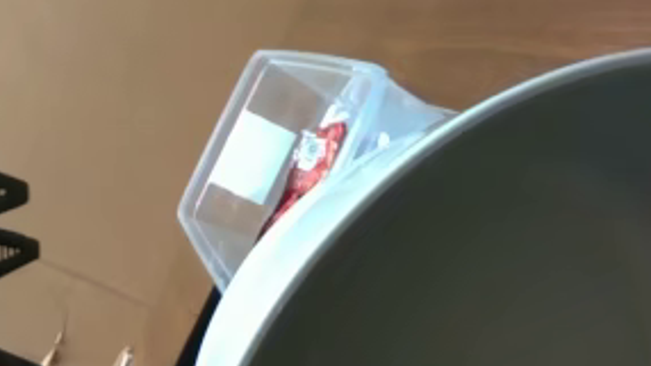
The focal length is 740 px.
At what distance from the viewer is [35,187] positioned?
996 millimetres

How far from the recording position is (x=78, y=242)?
3.368 ft

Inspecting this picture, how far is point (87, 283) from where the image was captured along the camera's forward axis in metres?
1.039

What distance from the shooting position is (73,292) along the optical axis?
3.391ft

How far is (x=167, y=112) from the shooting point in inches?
41.22

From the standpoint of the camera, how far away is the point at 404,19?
0.737 m

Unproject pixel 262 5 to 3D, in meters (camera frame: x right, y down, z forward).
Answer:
(-0.093, -0.253, 1.066)

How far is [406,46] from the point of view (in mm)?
705

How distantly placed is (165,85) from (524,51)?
0.622 meters

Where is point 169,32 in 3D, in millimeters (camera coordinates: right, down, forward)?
(-221, -212, 1030)

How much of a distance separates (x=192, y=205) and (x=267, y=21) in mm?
417

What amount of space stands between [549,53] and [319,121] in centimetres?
28.6

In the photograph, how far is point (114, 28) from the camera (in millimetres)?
1002

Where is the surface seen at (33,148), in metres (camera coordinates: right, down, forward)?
(-0.410, -0.049, 0.987)

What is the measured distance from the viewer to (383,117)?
45.5cm
